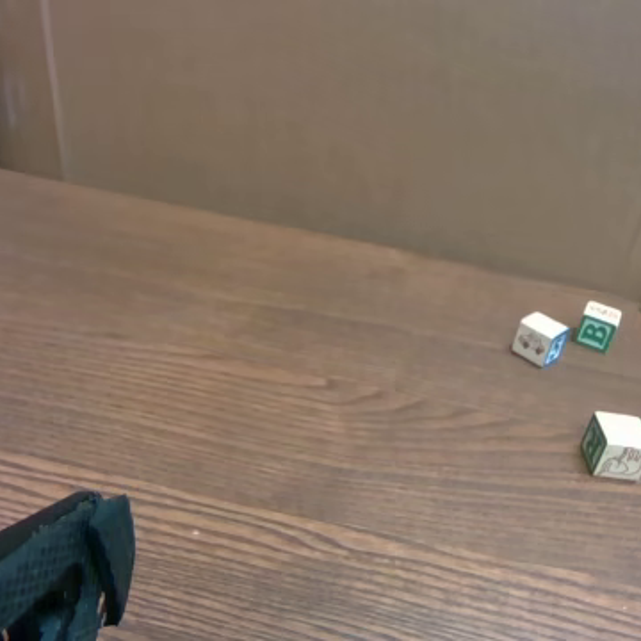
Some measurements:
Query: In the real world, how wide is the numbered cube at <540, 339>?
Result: 3.8 centimeters
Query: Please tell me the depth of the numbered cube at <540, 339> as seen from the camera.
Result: 45.1 centimeters
